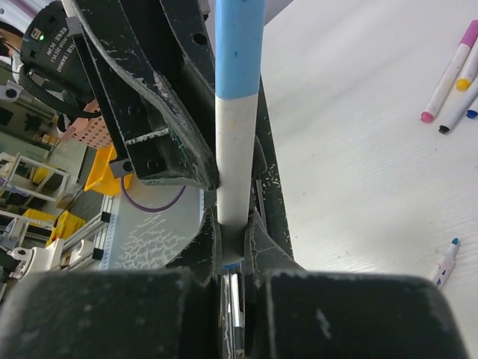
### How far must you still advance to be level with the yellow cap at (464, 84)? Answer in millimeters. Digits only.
184

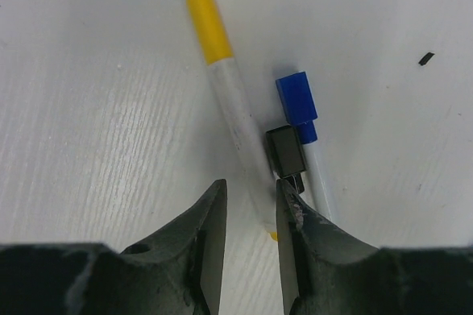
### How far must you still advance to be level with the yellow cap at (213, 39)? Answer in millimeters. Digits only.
44

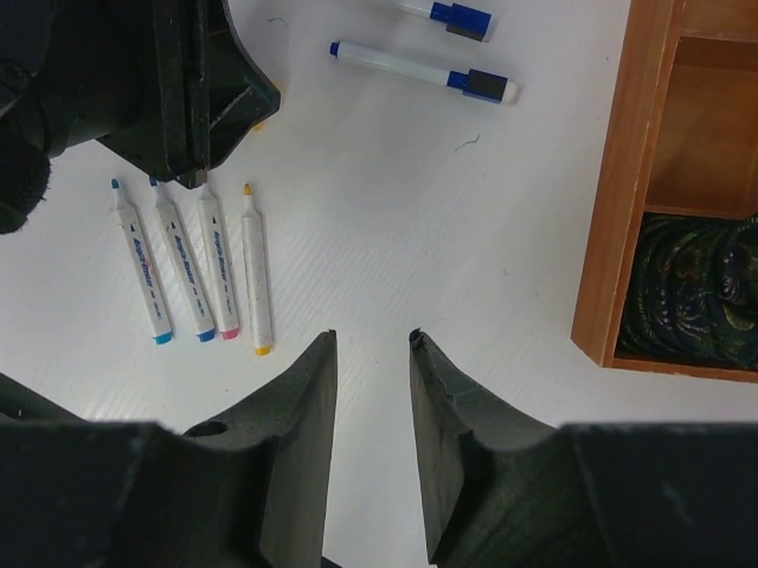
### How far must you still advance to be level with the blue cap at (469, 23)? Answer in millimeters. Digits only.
194

